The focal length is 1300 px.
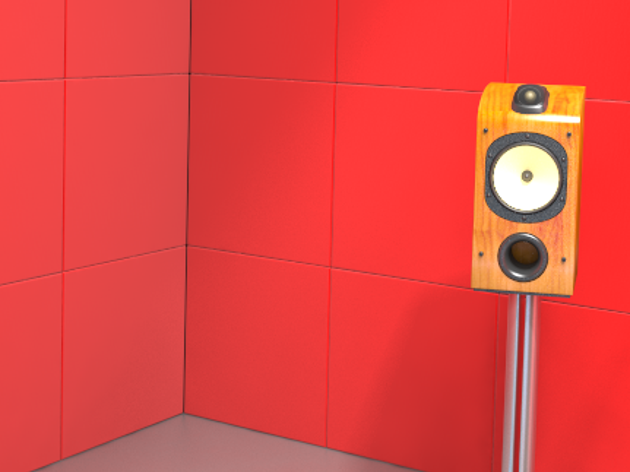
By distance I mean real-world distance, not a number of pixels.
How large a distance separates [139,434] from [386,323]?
0.79 m

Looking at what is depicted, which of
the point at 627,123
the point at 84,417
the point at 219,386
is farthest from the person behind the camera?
the point at 219,386

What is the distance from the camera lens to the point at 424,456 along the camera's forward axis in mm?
3437

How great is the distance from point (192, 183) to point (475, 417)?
41.8 inches

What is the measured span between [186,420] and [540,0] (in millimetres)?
1610

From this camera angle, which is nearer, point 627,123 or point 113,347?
point 627,123

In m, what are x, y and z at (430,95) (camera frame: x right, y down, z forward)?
(0.29, -0.36, 3.28)

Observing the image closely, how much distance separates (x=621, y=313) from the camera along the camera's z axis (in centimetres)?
308

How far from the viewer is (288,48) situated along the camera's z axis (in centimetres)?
351

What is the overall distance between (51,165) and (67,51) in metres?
0.29

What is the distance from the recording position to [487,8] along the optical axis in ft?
10.4

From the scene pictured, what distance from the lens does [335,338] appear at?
3.55 meters

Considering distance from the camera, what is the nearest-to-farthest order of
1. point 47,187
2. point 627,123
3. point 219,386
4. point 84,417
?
1. point 627,123
2. point 47,187
3. point 84,417
4. point 219,386

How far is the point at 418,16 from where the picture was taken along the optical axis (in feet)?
10.7

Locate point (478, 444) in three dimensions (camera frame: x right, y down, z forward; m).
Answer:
(0.42, 0.53, 3.34)

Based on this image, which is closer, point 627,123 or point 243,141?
point 627,123

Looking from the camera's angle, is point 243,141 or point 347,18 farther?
point 243,141

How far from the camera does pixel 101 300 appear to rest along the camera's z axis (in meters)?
3.52

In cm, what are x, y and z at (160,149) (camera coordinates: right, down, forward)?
(-43, -24, 364)

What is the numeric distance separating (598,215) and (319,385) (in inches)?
37.6

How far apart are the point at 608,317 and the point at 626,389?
17 cm

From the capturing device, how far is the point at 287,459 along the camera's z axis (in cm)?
352

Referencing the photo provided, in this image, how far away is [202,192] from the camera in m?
3.74
